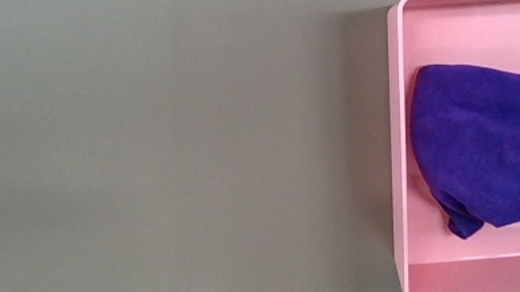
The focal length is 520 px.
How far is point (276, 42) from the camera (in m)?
0.56
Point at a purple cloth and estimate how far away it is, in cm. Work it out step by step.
Location: (491, 131)
Opposite edges: (490, 69), (490, 222)
Apparent size = 222 - 69 = 153 px
True size ≈ 16.4 cm
Depth = focal length × true size / apparent size = 520 × 16.4 / 153 = 55.7 cm
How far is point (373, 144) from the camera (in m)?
0.59
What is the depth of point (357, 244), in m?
0.61
